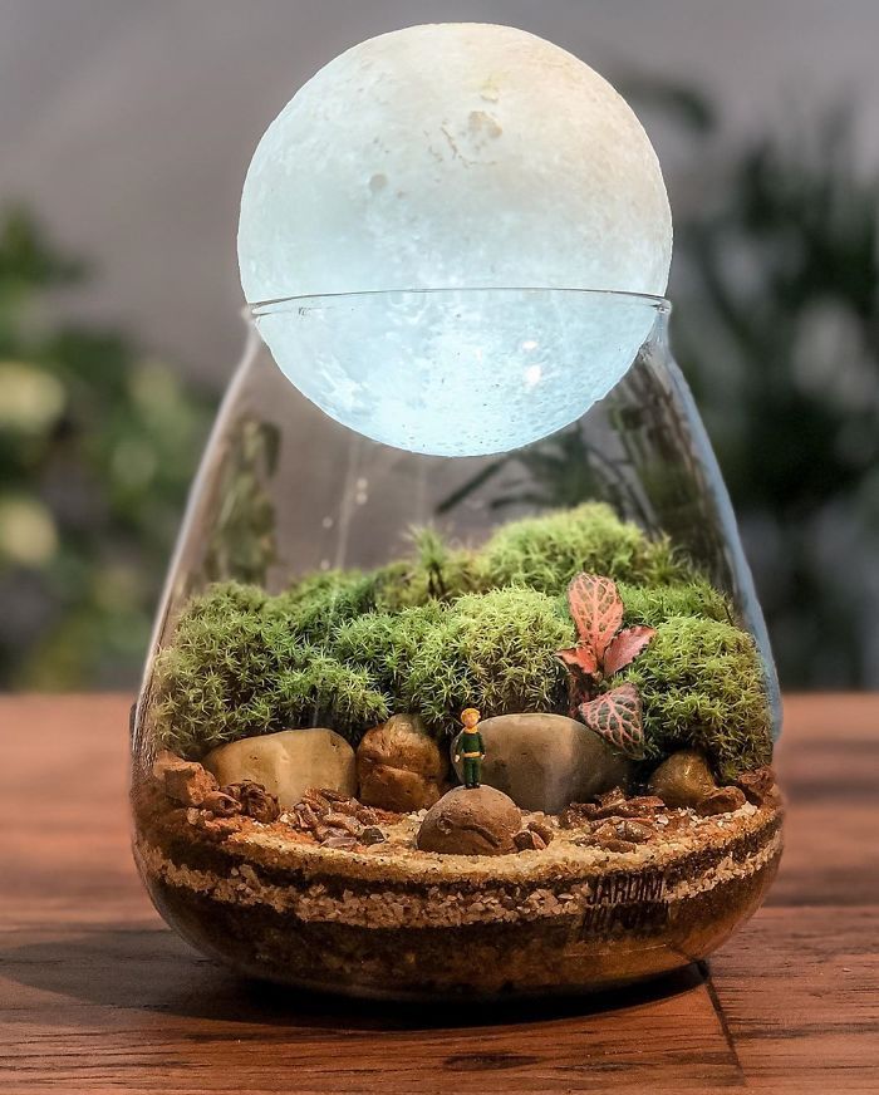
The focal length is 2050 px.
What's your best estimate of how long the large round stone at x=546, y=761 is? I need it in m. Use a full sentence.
Tip to tip, the large round stone at x=546, y=761 measures about 0.049m.
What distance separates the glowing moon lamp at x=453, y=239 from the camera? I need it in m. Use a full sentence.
The distance between the lens and the glowing moon lamp at x=453, y=239 is 0.568m.
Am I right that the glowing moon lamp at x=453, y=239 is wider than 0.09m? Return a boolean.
true
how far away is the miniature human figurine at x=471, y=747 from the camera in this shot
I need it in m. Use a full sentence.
The range from the camera to the miniature human figurine at x=471, y=747 is 0.554m.
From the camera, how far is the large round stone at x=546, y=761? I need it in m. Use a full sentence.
The large round stone at x=546, y=761 sits 0.557m from the camera.
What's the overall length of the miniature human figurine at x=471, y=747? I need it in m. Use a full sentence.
A ruler laid along the miniature human figurine at x=471, y=747 would read about 0.021m.
